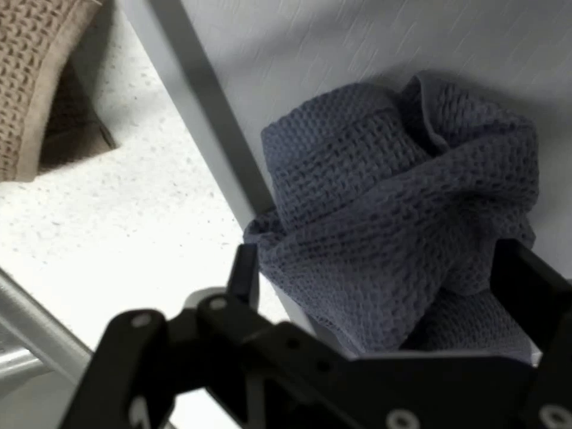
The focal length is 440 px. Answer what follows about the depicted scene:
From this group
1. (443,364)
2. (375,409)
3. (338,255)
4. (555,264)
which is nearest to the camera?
(375,409)

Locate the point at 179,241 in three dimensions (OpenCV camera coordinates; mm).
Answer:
(-65, 16, 267)

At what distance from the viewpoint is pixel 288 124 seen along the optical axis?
18.0 centimetres

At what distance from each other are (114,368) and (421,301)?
0.372 feet

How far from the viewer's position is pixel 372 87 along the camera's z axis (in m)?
0.186

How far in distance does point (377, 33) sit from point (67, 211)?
0.198 meters

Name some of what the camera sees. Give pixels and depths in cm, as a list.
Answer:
- cloth (397, 227): 16.4 cm

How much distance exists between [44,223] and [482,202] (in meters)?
0.242

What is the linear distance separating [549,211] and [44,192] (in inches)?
11.23

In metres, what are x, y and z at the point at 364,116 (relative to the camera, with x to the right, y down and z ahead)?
(0.031, -0.039, 0.173)

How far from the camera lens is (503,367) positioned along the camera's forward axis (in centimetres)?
9.3

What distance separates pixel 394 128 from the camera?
173 millimetres

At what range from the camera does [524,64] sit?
198mm

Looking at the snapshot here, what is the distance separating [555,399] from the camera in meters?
0.073

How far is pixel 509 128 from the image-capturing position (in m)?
0.173

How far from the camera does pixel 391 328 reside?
0.166 m

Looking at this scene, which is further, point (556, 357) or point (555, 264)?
point (555, 264)
